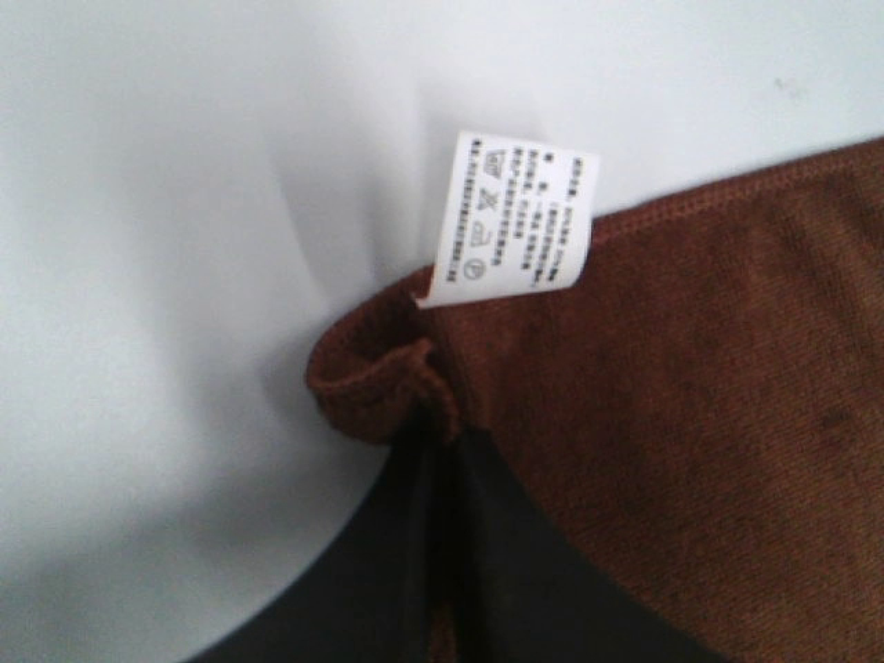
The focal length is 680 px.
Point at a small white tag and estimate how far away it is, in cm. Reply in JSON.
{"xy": [510, 221], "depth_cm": 11.5}
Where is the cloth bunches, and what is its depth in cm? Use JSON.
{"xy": [370, 387], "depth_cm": 11.3}
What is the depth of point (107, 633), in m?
0.108
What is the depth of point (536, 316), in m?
0.128
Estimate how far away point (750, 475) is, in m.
0.134
